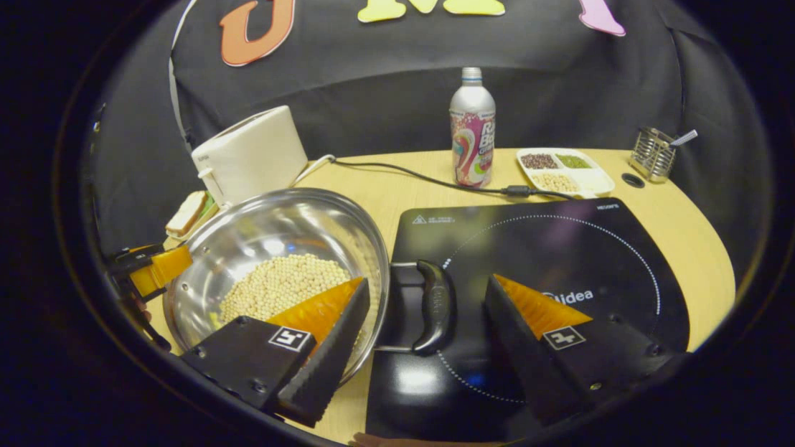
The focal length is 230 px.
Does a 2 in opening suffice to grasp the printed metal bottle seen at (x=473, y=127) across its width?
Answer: No.
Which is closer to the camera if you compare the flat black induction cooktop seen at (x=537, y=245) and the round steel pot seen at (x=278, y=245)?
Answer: flat black induction cooktop
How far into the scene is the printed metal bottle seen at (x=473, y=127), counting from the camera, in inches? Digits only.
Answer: 11.5
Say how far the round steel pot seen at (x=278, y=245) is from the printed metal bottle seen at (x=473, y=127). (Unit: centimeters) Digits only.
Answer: 30.1
